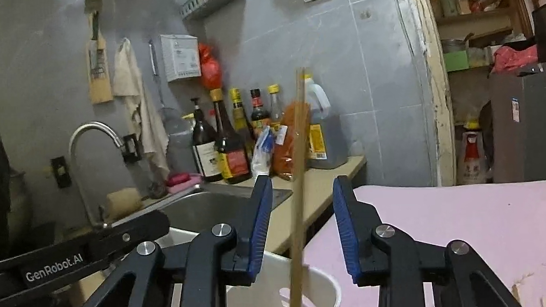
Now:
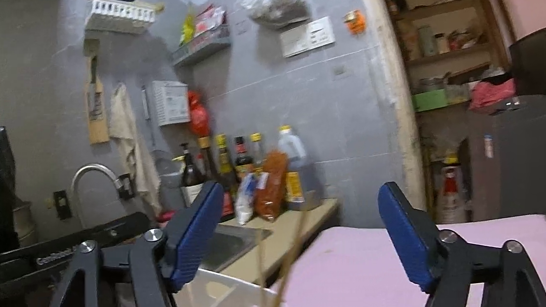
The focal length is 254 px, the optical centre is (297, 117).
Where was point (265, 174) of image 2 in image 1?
[284, 128]
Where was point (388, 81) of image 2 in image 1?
[418, 26]
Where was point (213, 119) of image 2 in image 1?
[227, 73]
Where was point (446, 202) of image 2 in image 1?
[467, 169]
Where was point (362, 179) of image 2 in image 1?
[390, 134]
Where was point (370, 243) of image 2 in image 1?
[408, 203]
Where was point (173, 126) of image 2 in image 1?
[183, 81]
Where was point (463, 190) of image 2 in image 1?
[484, 157]
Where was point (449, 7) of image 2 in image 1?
out of view
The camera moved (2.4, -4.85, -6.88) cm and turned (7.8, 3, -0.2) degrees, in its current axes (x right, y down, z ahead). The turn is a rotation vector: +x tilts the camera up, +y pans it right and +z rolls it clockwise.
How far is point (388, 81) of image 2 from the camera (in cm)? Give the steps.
Match in image 1: (418, 26)
Lens distortion: too large to triangulate
Depth ≈ 66.4 cm
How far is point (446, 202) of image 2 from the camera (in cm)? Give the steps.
Match in image 1: (467, 169)
Lens distortion: too large to triangulate
Depth ≈ 135.0 cm
